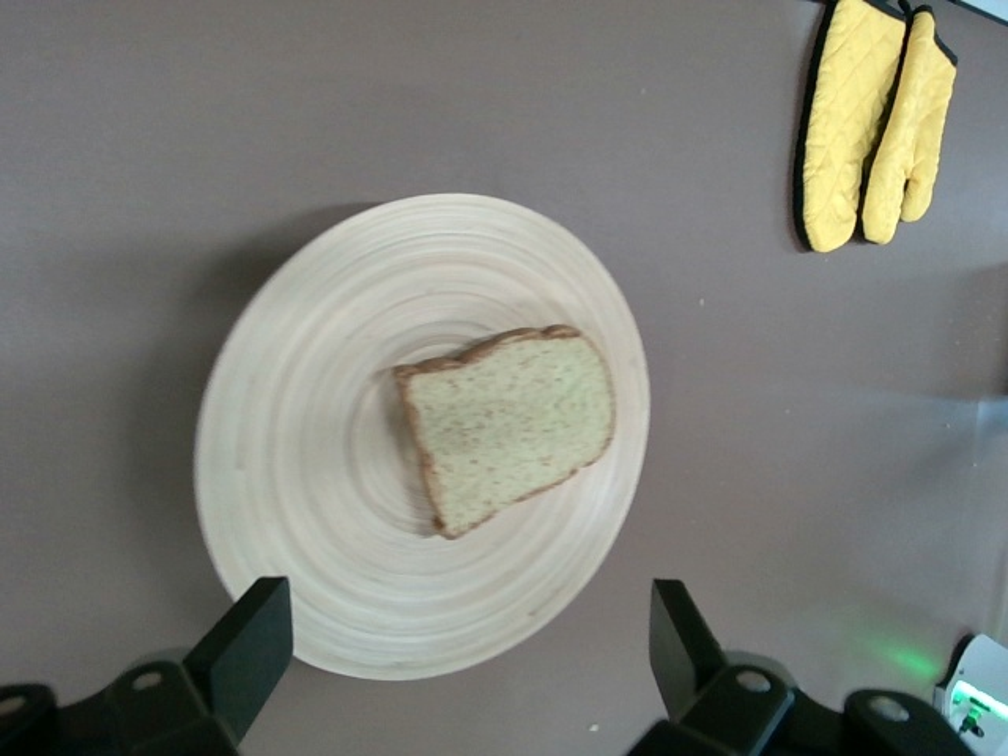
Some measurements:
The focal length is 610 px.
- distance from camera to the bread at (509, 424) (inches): 16
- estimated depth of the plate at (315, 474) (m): 0.35
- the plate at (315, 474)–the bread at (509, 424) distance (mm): 124
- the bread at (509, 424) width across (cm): 14
